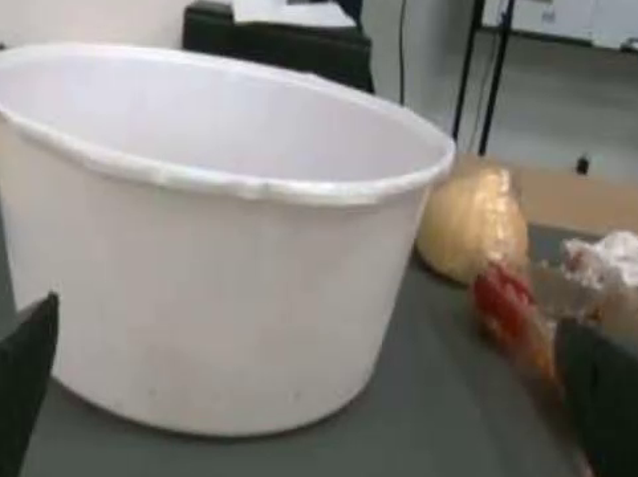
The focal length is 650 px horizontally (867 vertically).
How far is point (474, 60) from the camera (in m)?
2.781
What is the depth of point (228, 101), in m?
0.408
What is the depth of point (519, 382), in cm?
34.1
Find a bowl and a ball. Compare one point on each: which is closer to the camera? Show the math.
Bowl: at (203, 253), depth ≈ 22.4 cm
Ball: at (471, 225), depth ≈ 42.0 cm
Depths: 22.4 < 42.0
Closer: bowl
